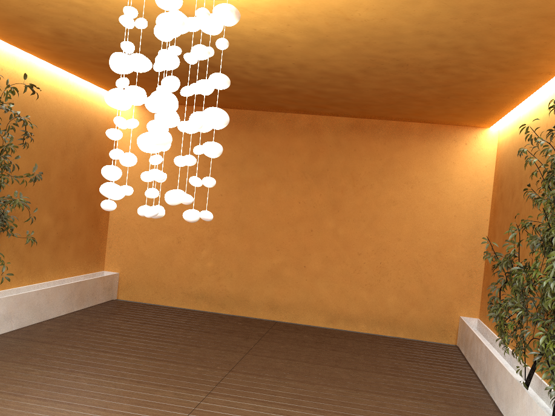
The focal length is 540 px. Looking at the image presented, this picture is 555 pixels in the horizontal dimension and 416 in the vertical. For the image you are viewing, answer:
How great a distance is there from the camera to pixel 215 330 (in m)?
6.72

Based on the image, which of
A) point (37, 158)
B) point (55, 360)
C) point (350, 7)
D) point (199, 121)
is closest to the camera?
point (199, 121)

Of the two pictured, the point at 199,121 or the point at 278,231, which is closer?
the point at 199,121

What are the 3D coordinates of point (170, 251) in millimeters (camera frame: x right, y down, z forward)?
(-1587, 655, 8030)

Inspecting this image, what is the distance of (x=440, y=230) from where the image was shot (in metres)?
7.34

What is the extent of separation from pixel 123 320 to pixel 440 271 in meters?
4.25

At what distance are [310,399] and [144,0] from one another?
3.43m

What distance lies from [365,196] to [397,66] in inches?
115

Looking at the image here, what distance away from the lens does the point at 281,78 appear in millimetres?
5750

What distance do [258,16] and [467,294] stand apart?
5008 mm

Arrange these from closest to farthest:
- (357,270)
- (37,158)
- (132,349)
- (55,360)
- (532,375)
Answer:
(532,375) → (55,360) → (132,349) → (37,158) → (357,270)

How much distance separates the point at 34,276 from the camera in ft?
21.4

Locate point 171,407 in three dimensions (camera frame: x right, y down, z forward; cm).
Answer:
(-81, 153, 411)

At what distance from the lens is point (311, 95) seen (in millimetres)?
6418

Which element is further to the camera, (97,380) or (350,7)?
(97,380)

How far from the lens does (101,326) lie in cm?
639

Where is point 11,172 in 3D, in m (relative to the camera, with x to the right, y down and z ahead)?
(-2.91, -0.39, 5.95)

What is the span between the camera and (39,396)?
161 inches

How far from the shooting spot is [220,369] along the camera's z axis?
16.9 ft

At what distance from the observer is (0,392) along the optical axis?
408 cm

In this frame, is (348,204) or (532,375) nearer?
(532,375)

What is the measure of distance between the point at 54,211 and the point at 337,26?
4.52m

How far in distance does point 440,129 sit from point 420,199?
1.00 m
